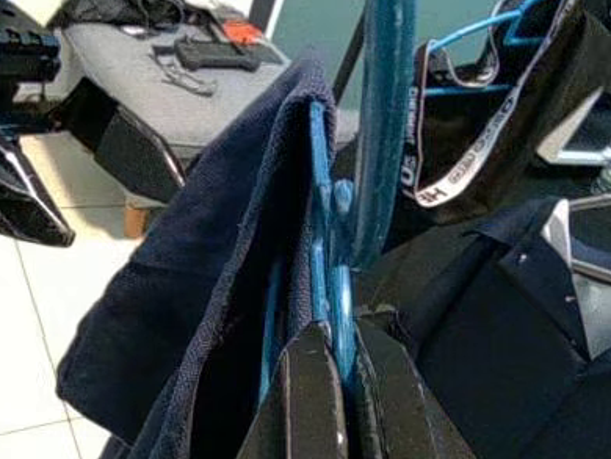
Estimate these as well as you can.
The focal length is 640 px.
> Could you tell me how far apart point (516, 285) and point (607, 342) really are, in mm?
They're about 83 mm apart.
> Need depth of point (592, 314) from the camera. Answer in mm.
520 mm.
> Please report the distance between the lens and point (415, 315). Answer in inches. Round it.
It's 23 in away.
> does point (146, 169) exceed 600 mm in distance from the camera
No.
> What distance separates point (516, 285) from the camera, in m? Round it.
About 0.53 m.
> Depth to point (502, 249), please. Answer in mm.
Point (502, 249) sits about 530 mm away.
